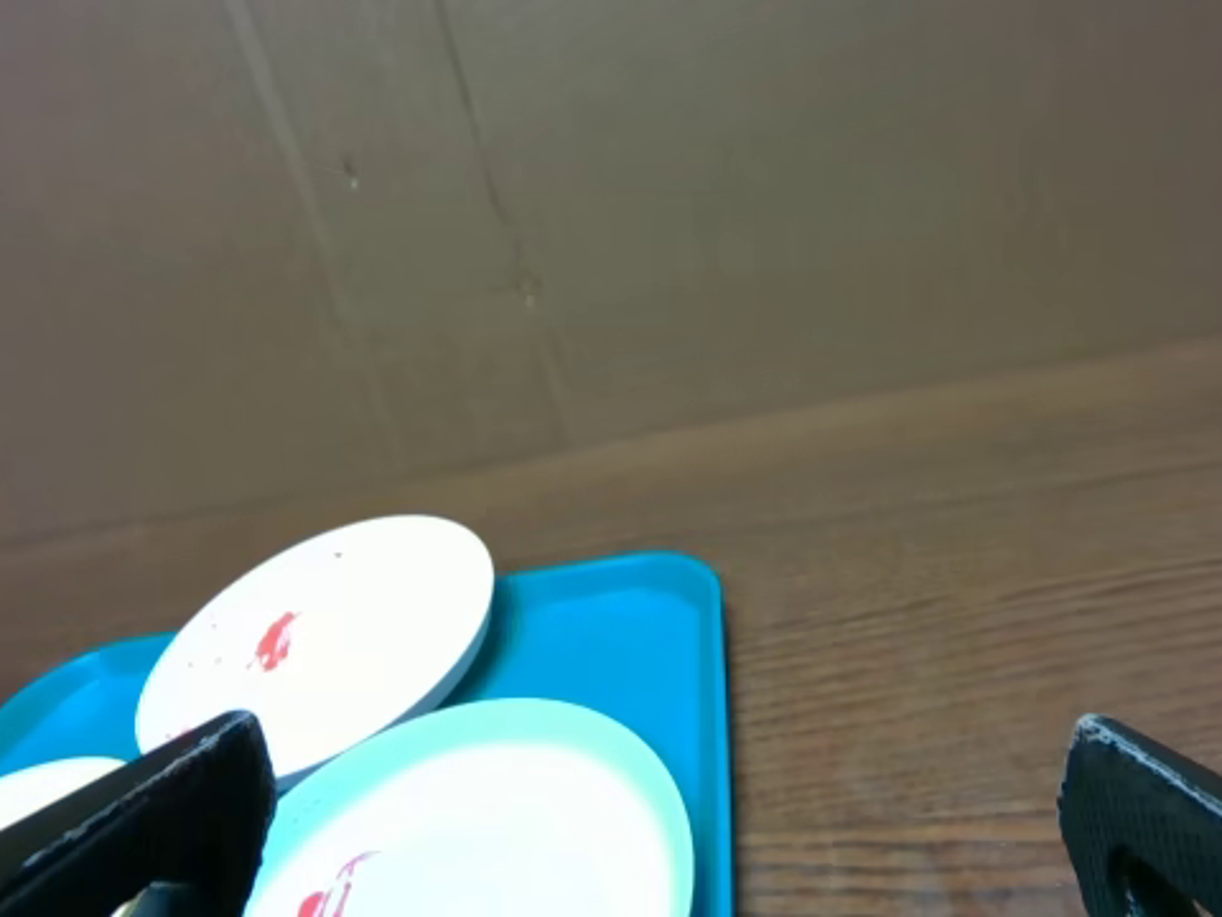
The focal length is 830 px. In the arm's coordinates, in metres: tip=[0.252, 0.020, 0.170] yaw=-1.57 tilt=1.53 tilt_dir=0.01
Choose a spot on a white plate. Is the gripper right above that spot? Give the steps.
White plate: at (314, 635)
Where the gripper would land: below the picture
Gap right in the picture ~ -0.240 m
Gap up in the picture ~ 0.292 m
Picture right, in the arm's axes = (cos(yaw), sin(yaw)) = (cos(-1.57), sin(-1.57)) = (0.001, -1.000)
Picture up, in the arm's axes = (-sin(yaw), cos(yaw)) = (1.000, 0.001)
Move = gap right * picture right + gap up * picture up = -0.240 * (0.001, -1.000) + 0.292 * (1.000, 0.001) = (0.292, 0.240) m
New position = tip + move = (0.252, 0.020) + (0.292, 0.240) = (0.544, 0.260) m
Distance to move = sqrt(0.292**2 + 0.240**2) = 0.378 m
Lined up (within 0.02 m)? 0.378 >= 0.02, so no
